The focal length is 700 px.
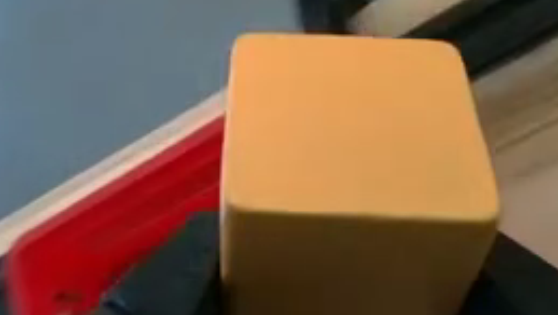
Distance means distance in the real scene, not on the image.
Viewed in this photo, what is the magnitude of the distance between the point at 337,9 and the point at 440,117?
0.523 feet

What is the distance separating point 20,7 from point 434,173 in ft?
5.38

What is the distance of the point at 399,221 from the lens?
7.5cm

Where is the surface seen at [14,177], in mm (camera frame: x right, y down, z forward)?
(-551, 41, 1435)

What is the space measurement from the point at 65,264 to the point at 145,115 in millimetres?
1133

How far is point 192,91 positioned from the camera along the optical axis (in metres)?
1.31

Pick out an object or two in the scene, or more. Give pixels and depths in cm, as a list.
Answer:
- orange block [352, 214]: 7.5 cm

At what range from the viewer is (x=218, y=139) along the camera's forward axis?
0.689 ft

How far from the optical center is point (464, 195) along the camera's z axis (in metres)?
0.08

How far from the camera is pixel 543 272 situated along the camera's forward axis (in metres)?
0.08

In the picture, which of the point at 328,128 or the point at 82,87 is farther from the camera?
the point at 82,87

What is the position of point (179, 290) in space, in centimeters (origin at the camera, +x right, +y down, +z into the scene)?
(-1.1, 1.5, 7.8)

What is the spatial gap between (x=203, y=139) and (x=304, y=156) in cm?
13.4

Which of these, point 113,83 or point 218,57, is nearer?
point 218,57

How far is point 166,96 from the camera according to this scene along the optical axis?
133.0 cm

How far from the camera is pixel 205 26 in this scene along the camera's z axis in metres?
1.33

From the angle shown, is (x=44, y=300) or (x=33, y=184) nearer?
(x=44, y=300)

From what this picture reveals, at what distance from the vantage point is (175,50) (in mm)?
1350
